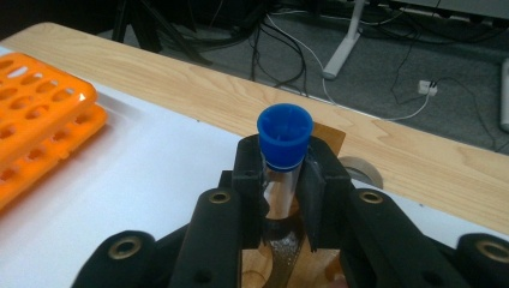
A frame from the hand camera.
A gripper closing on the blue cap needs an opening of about 1.2 centimetres.
